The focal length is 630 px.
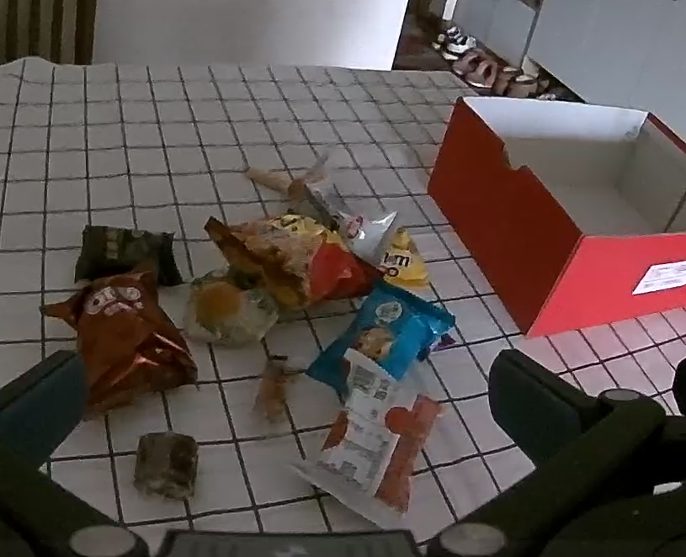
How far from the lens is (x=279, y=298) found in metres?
0.417

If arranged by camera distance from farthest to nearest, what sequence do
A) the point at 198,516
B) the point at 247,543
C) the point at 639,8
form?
1. the point at 639,8
2. the point at 198,516
3. the point at 247,543

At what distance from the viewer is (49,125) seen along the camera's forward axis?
0.570 metres

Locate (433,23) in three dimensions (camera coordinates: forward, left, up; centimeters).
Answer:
(316.6, -50.7, 135.0)

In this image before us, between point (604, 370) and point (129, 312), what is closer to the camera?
point (129, 312)

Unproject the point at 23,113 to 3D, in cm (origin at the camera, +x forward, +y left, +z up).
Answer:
(57.8, 33.0, 16.7)

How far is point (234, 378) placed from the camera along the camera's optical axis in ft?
1.345

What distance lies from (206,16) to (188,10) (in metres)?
0.046

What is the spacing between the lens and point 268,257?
0.420 m

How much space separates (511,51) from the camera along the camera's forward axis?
2.818 metres

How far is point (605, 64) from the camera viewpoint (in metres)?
2.295

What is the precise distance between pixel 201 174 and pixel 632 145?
0.493 m

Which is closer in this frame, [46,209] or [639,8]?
[46,209]

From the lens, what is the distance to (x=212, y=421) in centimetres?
38.1

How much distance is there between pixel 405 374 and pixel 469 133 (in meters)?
0.234

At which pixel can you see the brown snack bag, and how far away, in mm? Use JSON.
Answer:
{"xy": [126, 341], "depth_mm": 355}

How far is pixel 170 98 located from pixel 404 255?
336 mm

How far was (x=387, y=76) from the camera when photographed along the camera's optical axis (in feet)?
2.673
